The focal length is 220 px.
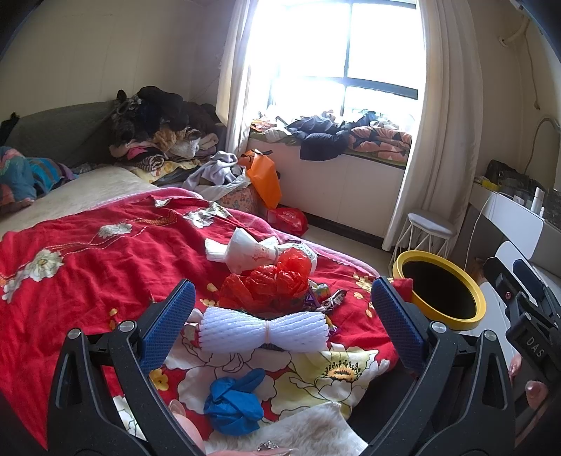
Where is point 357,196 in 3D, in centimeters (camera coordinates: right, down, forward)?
(58.6, -20.4, 156.7)

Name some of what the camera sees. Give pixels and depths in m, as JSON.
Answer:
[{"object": "blue glove", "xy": [235, 403], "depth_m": 0.151}, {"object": "bin", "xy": [442, 291], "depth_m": 0.456}]

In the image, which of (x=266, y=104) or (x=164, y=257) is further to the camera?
(x=266, y=104)

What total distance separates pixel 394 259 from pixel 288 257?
118.1 centimetres

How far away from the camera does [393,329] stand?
78 millimetres

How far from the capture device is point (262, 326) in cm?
22.1

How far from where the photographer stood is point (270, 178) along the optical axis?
164.8 centimetres

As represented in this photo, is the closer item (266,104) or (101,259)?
(101,259)

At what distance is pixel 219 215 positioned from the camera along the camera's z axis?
0.590m

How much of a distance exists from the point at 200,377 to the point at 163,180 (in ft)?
5.432

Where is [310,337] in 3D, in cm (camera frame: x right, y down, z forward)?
(3.5, 13.2, 22.4)

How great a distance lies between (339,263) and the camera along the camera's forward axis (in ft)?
1.479

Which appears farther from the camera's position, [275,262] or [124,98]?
[124,98]

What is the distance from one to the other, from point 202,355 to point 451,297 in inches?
23.60

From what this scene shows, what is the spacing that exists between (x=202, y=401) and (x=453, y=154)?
1599mm

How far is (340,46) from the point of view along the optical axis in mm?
1741

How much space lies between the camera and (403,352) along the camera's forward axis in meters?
0.066

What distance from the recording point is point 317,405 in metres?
0.167
